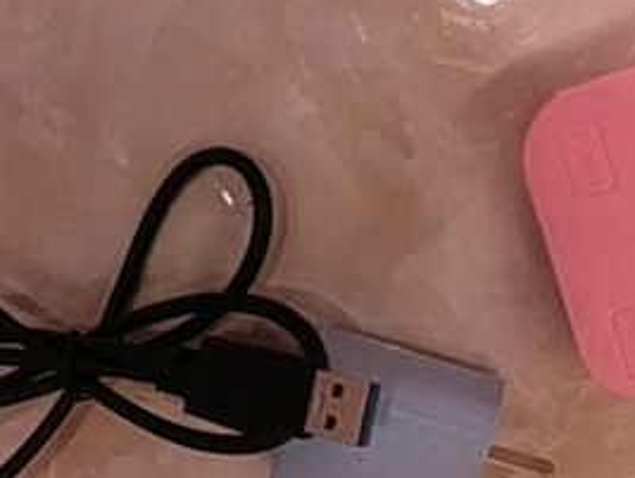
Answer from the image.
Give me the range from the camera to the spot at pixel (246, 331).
The spot at pixel (246, 331) appears at a camera distance of 7.7 in.
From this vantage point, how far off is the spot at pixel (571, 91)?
The camera sees the spot at pixel (571, 91) at a depth of 6.0 in.
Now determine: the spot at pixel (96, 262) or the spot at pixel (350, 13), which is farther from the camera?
Of the spot at pixel (96, 262) and the spot at pixel (350, 13), the one farther from the camera is the spot at pixel (96, 262).
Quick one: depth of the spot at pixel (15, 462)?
The picture puts the spot at pixel (15, 462) at a depth of 7.9 in.
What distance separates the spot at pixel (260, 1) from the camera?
The spot at pixel (260, 1) lies at roughly 7.1 in from the camera.
